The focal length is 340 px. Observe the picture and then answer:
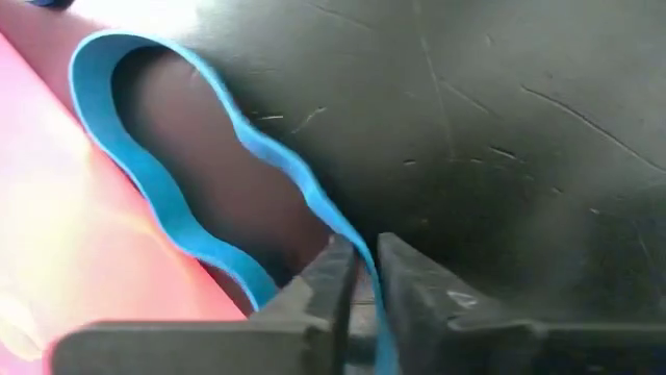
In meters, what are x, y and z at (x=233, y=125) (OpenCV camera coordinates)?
(-0.033, -0.021, 0.108)

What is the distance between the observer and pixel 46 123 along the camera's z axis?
0.14 m

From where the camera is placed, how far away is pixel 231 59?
113mm

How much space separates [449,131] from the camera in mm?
95

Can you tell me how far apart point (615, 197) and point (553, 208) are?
14 millimetres

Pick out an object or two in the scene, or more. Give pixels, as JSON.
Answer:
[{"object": "blue rubber band", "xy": [198, 198]}]

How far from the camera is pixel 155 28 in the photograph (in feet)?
0.40

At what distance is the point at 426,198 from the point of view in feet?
0.33

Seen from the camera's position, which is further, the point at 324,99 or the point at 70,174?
the point at 70,174

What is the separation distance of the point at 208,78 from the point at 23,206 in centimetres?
11.9

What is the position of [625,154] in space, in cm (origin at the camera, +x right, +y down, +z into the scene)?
(7.2, -0.9, 8.3)

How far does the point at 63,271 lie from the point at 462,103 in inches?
7.06

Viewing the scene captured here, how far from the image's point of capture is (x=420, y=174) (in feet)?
0.33

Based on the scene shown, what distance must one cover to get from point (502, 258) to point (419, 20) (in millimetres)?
71

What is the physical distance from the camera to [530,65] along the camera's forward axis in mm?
86

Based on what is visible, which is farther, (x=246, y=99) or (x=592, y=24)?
(x=246, y=99)

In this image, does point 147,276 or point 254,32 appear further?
point 147,276

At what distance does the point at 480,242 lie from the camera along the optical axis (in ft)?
0.32
